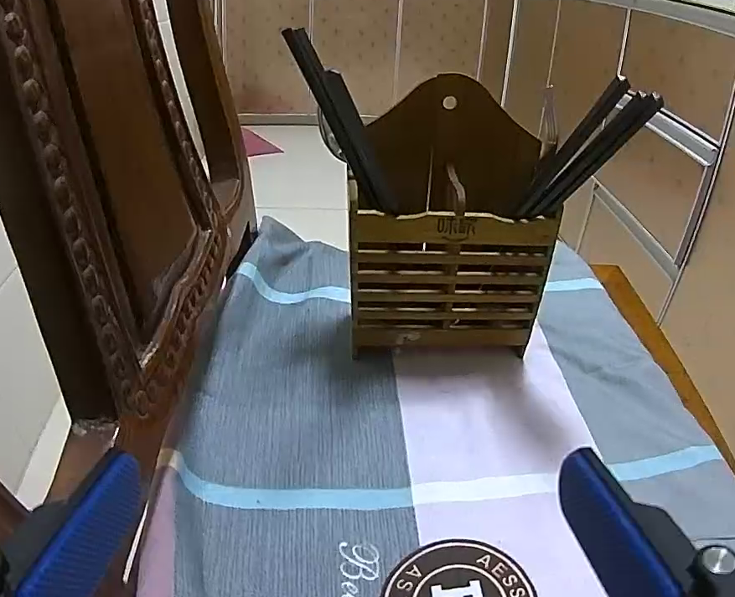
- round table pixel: Can't see any round table
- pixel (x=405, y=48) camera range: 200.5cm
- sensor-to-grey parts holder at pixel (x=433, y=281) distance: Not in frame
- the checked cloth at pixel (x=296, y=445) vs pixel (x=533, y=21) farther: Pixel (x=533, y=21)
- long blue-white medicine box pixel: Long blue-white medicine box not found
